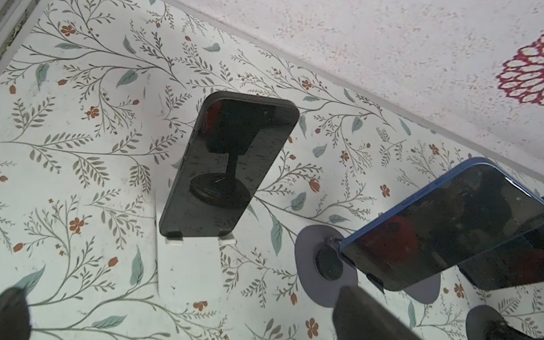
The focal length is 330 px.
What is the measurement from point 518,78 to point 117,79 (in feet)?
1.834

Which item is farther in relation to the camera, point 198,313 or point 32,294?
point 198,313

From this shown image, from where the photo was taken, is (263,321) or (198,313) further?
(263,321)

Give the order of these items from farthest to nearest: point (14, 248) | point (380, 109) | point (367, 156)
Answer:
point (380, 109)
point (367, 156)
point (14, 248)

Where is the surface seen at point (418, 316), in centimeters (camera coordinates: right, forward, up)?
(15.8, 45.6, -15.3)

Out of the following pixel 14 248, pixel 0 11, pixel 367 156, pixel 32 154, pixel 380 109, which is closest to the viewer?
pixel 14 248

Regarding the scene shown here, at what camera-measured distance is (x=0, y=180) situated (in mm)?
253

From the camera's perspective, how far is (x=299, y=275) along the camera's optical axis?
389 millimetres

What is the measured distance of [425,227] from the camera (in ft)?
1.066

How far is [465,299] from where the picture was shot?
505 mm

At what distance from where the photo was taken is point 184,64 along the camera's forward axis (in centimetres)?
38.9

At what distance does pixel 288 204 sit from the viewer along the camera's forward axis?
0.409 m

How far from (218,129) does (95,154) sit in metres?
0.169

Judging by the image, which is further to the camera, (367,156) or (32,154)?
(367,156)

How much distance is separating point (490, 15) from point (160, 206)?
450mm

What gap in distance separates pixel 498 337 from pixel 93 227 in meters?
0.493

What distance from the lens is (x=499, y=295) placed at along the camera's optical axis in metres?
0.538

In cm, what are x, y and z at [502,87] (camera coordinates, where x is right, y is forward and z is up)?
(32.7, 56.5, 12.1)

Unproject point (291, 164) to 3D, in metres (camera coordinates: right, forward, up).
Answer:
(0.019, 0.429, 0.008)

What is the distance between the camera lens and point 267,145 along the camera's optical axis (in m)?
0.242

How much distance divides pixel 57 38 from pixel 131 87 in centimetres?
10.0

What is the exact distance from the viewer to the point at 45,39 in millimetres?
305

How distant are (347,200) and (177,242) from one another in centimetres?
24.7
